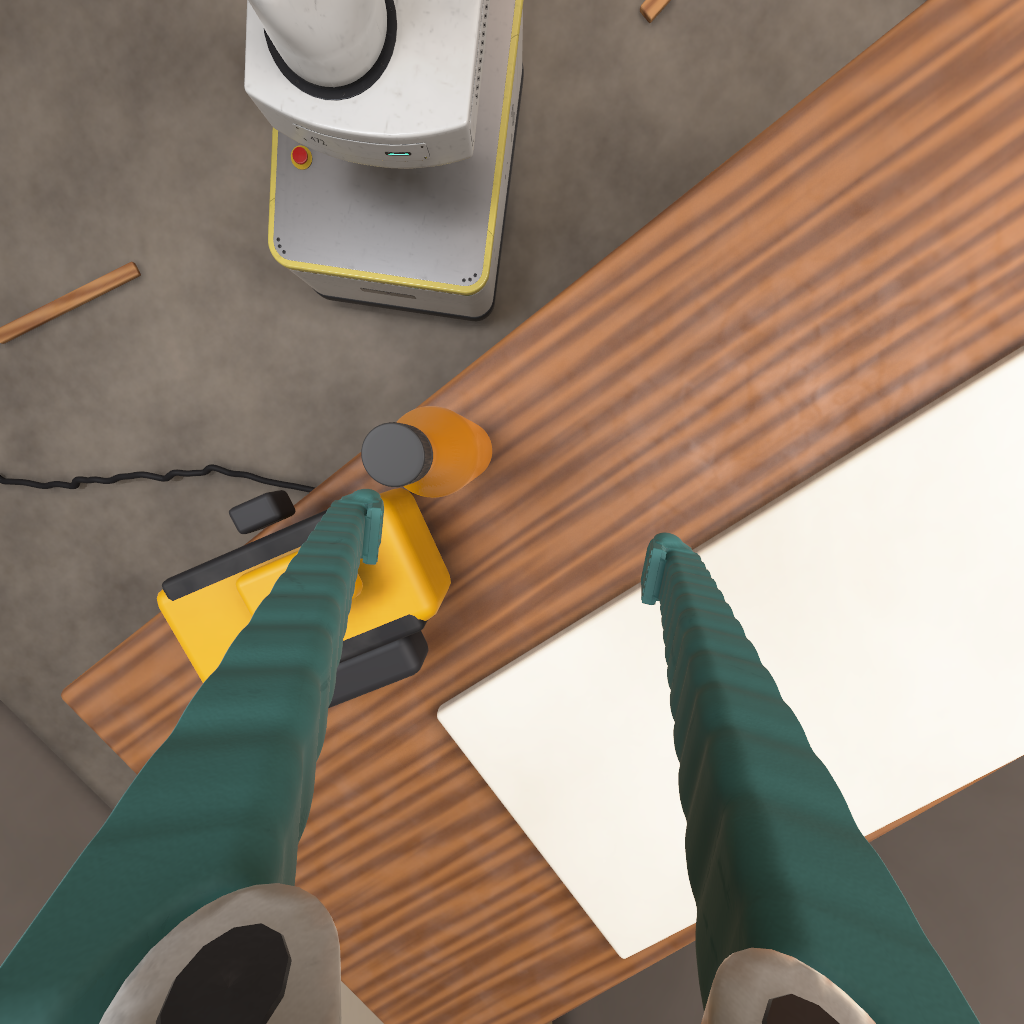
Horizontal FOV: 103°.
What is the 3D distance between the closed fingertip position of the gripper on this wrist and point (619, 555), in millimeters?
246

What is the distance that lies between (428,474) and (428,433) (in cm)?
2.6

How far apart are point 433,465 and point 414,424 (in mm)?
33

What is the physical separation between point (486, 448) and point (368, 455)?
0.192 meters

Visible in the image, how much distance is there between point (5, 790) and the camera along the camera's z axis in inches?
52.29

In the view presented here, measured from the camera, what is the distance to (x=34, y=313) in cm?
122.2

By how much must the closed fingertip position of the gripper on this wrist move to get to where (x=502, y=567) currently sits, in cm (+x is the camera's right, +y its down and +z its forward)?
(-1.3, 4.8, 20.9)

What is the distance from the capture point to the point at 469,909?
59.4cm

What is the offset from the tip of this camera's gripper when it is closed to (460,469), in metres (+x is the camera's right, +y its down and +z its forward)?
(-0.038, -0.053, -0.011)

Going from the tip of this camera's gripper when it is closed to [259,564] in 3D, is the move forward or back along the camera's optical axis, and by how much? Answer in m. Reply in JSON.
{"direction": "forward", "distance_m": 0.098}

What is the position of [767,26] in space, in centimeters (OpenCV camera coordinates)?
(68.6, -130.3, 109.1)

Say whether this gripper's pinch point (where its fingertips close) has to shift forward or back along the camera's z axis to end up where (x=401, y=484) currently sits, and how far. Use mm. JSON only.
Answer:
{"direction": "back", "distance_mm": 87}

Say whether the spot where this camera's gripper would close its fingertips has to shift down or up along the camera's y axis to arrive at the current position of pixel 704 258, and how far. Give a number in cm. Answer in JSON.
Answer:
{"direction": "up", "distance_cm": 30.4}

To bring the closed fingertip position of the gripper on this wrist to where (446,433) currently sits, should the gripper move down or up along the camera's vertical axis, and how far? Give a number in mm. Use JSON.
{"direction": "up", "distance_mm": 75}

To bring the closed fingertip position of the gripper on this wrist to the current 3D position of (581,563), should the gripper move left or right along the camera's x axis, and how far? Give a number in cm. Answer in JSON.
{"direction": "right", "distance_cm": 8.6}

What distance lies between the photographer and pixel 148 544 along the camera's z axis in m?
1.346

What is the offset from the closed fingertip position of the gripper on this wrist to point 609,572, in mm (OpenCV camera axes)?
(121, 54, 208)

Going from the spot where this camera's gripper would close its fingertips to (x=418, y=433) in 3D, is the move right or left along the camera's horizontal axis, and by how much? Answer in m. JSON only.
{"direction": "left", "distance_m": 0.051}

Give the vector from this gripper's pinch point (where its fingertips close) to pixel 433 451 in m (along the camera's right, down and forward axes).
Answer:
(-0.050, -0.059, -0.054)

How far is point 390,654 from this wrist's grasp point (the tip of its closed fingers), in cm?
21.3
